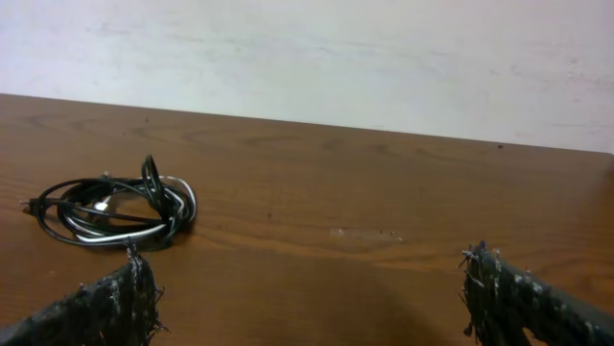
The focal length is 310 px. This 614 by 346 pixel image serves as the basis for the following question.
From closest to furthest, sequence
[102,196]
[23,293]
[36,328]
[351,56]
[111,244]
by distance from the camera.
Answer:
1. [36,328]
2. [23,293]
3. [111,244]
4. [102,196]
5. [351,56]

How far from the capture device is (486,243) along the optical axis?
0.345m

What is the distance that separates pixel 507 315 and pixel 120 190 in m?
0.386

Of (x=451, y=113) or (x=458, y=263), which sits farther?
(x=451, y=113)

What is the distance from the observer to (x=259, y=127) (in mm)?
569

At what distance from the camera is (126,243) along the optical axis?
0.302 meters

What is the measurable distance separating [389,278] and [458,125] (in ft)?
1.272

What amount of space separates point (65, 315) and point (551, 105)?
691 millimetres

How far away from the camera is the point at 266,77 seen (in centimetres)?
56.1

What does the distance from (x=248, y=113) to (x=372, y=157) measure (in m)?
0.254

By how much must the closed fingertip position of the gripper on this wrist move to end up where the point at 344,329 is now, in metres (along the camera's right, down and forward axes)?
(0.033, 0.092, 0.156)

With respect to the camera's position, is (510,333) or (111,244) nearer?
(510,333)

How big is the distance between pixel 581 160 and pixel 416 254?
0.435 m

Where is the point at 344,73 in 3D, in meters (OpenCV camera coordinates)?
(0.071, -0.172, 0.545)

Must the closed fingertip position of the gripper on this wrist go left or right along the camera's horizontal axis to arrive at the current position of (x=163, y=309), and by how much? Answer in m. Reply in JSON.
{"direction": "left", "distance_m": 0.116}

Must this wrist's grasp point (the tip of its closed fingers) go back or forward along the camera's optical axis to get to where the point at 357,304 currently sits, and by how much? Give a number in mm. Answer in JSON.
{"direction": "forward", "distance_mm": 176}

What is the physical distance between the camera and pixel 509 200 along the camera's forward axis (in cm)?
41.9

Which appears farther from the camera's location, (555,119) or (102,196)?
(555,119)

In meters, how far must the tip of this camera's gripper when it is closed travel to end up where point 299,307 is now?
0.189

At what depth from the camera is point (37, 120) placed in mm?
544

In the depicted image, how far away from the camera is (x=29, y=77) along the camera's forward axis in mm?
605

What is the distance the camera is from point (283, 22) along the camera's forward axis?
20.21 inches

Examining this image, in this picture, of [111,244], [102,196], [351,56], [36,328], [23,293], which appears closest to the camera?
[36,328]

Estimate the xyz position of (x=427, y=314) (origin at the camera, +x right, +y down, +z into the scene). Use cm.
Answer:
(10.6, 12.3, 26.6)

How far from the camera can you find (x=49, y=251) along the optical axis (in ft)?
0.989

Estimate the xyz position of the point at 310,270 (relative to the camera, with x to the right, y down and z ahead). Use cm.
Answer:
(0.6, 9.5, 30.0)

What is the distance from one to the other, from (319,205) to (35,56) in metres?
0.618
